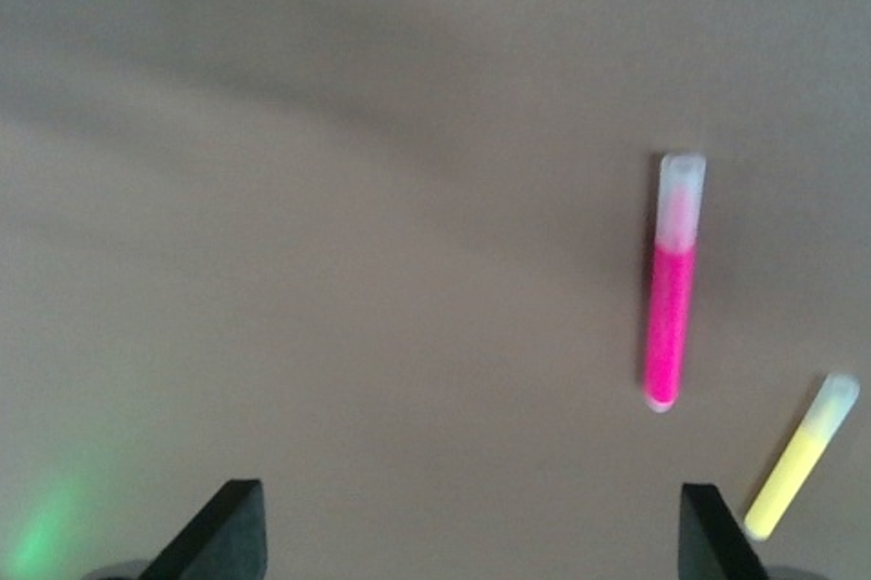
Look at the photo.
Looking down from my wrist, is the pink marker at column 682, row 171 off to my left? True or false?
false
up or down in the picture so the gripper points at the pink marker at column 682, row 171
up
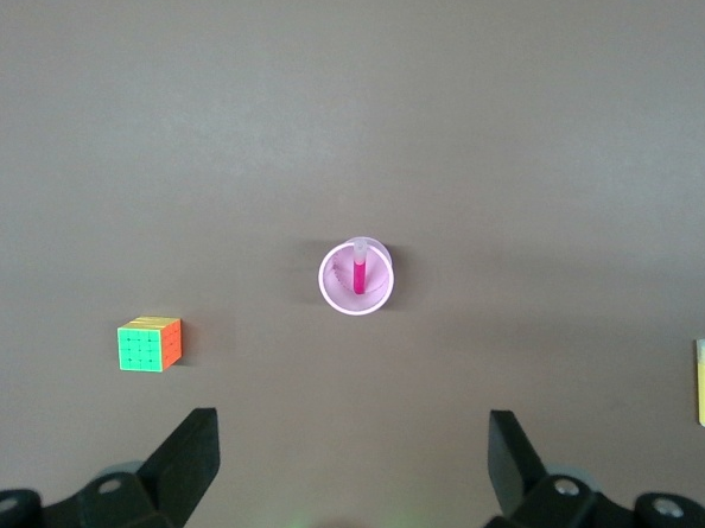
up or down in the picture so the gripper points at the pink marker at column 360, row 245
up
